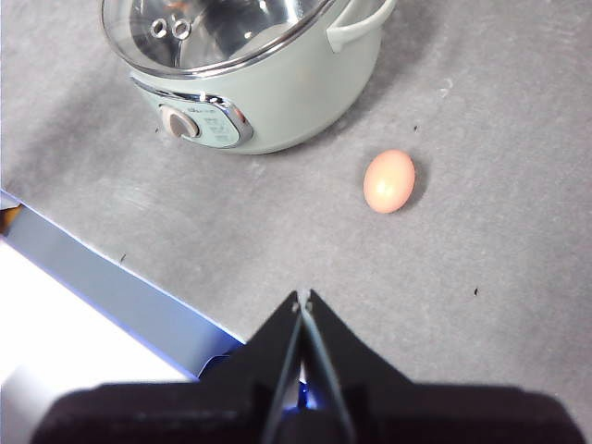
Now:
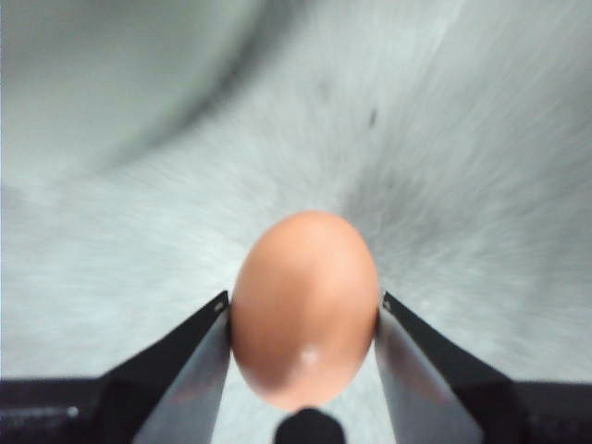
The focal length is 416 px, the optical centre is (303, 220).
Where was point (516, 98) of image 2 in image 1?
[479, 115]
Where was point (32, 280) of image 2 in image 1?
[248, 208]
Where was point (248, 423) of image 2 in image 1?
[353, 270]
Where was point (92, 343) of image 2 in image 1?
[274, 236]
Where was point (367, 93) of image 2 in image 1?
[410, 118]
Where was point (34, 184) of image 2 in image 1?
[256, 166]
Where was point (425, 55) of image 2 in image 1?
[435, 102]
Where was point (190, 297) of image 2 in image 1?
[325, 210]
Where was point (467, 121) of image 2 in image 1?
[457, 125]
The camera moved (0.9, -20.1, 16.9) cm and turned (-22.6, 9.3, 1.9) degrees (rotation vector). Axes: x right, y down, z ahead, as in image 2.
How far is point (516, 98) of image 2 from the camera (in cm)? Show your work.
Match in image 1: (479, 115)
Lens distortion: small
With the camera's turn undone = (479, 115) rotated by (22.6, -9.3, -1.9) degrees = (423, -83)
Disparity in y = -83 - 98 = -181 px
Pixels from centre = -83 - 220 = -303 px
Depth = (focal length × move down - pixels from centre × move ahead) / disparity = (416 × (-20.1) - (-303) × 16.9) / (-181) = (-8361.6 - (-5120.7)) / (-181) = -3240.9 / (-181) = 17.9 cm
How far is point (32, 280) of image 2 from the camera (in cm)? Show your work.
Match in image 1: (248, 208)
Lens distortion: small
With the camera's turn undone = (248, 208) rotated by (22.6, -9.3, -1.9) degrees = (164, 32)
Disparity in y = 32 - 280 = -248 px
Pixels from centre = 32 - 220 = -188 px
Depth = (focal length × move down - pixels from centre × move ahead) / disparity = (416 × (-20.1) - (-188) × 16.9) / (-248) = (-8361.6 - (-3177.2)) / (-248) = -5184.4 / (-248) = 20.9 cm
